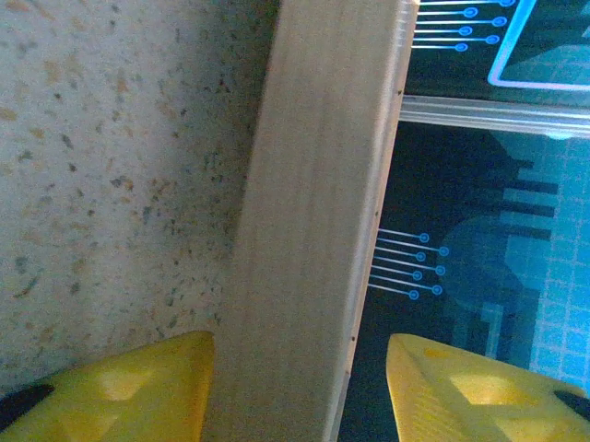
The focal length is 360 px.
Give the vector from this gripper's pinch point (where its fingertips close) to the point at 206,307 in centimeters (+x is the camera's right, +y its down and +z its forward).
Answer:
(-3.1, -0.5, 2.6)

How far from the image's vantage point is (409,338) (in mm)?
85

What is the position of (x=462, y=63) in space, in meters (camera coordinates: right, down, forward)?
(0.274, -0.257, 0.583)

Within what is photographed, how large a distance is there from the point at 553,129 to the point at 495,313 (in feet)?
1.142

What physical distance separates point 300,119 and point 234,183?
1.62 inches

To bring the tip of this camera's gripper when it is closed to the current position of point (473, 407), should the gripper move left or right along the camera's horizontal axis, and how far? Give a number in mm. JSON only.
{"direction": "right", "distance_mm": 28}

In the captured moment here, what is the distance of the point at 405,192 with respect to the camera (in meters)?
0.708

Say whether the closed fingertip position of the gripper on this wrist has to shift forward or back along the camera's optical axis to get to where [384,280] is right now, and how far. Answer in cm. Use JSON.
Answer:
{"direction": "forward", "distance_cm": 59.9}

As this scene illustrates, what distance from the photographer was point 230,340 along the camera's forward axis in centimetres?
9.2

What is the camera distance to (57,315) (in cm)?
6.6

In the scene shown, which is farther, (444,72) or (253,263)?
(444,72)

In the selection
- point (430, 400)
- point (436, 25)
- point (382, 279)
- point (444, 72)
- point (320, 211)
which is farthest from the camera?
point (382, 279)

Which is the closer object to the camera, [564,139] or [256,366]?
[256,366]

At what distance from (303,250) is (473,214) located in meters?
0.667

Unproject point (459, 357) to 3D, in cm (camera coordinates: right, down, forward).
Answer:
(3.4, 2.9, 7.5)

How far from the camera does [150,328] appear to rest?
9.3 cm

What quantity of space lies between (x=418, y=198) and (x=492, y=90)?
0.227m

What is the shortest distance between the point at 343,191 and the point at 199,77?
48 mm

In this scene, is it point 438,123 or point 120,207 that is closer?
point 120,207

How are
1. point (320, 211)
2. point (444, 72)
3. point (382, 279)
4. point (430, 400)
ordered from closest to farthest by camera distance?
point (430, 400)
point (320, 211)
point (444, 72)
point (382, 279)

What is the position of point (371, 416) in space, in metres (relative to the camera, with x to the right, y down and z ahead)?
(0.142, 0.363, 0.659)

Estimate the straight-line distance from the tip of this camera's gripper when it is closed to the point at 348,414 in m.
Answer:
0.672

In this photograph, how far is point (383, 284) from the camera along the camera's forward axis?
692 mm

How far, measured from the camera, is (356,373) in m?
0.678

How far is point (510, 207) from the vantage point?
650 mm

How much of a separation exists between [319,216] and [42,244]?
5.6 centimetres

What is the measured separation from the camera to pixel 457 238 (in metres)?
0.667
